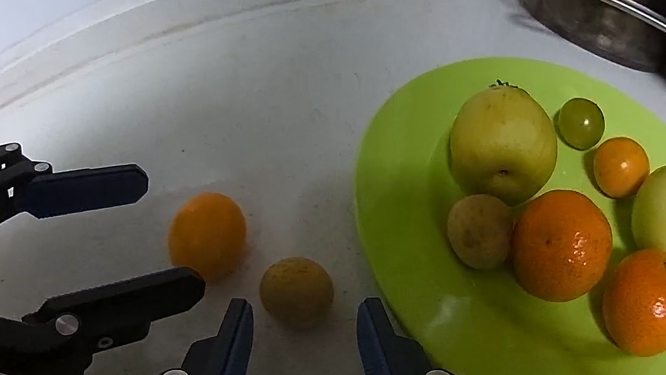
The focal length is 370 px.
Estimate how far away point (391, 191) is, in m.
0.15
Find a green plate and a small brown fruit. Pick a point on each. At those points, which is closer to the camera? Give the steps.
Green plate: at (528, 373), depth ~ 9.9 cm
Small brown fruit: at (296, 292), depth ~ 12.6 cm
Compare the depths: 9.9 < 12.6
Answer: green plate
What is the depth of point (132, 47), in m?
0.34
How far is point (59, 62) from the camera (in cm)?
32.8
